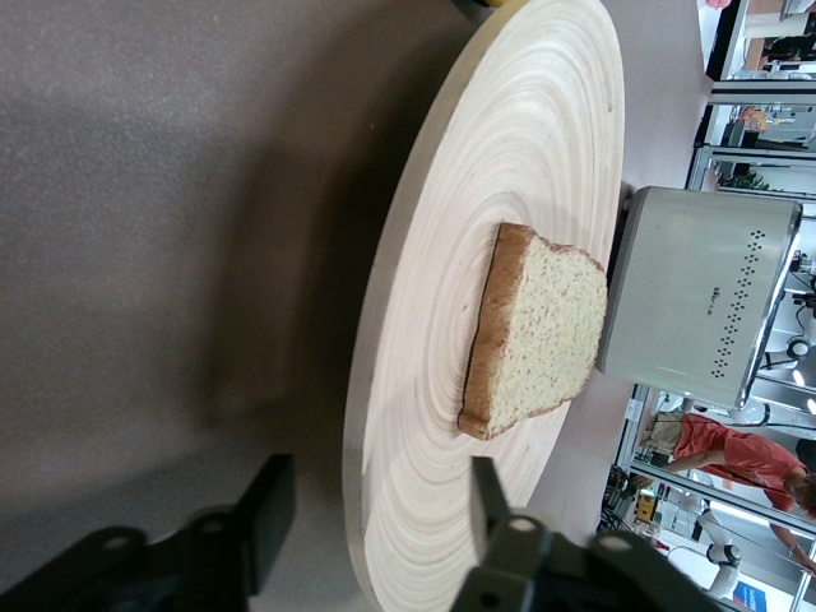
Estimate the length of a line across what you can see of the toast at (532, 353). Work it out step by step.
Real size ≈ 10.7 cm
Endpoints: (518, 421), (556, 243)
Size in the image = √((556 − 518)² + (421 − 243)²) = 182 px
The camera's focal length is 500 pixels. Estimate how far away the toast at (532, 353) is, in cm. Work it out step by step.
Depth = focal length × real size / size in the image = 500 × 10.7 / 182 = 29.4 cm
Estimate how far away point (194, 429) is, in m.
0.146
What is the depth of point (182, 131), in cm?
12.2
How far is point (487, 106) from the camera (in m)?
0.183
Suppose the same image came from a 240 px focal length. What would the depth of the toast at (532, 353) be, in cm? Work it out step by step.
Depth = focal length × real size / size in the image = 240 × 10.7 / 182 = 14.1 cm
